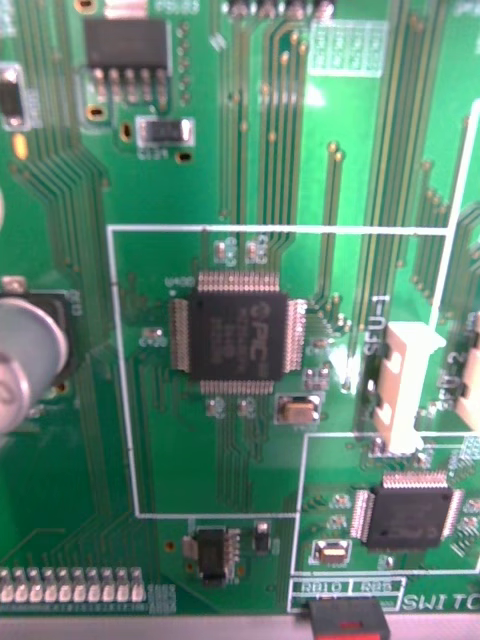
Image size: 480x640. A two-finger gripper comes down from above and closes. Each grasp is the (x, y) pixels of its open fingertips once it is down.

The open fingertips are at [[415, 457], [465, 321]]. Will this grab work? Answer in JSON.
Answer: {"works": false, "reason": "misses"}

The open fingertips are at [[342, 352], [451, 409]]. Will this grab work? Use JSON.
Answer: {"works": true}

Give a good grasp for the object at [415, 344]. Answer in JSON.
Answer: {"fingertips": [[360, 388], [430, 393]]}

